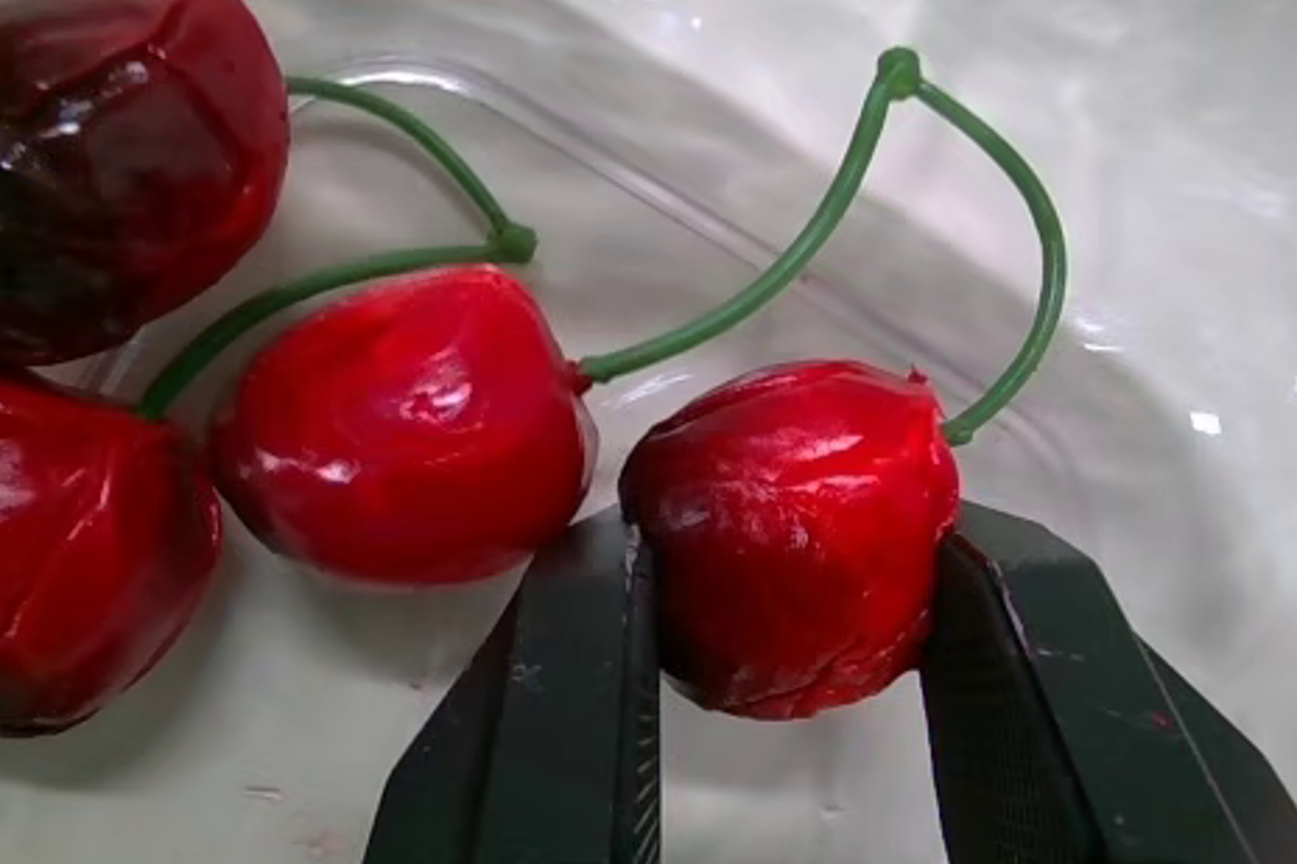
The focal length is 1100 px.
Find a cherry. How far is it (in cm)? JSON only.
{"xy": [789, 507], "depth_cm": 8.3}
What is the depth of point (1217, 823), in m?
0.06
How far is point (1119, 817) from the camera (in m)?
0.06
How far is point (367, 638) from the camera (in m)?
0.11
